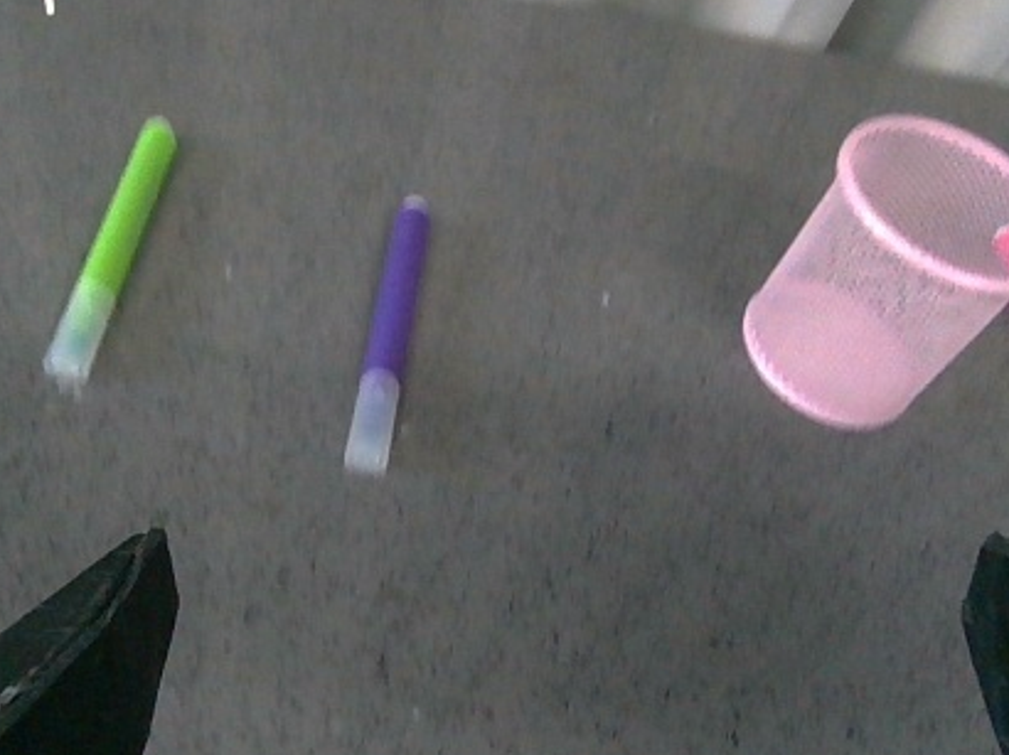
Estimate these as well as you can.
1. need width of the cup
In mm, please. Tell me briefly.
The physical width of the cup comes out to 77 mm.
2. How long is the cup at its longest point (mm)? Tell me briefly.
End to end, the cup spans about 129 mm.
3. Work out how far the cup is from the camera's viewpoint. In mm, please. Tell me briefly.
Along the camera's viewing axis, the cup is 348 mm out.
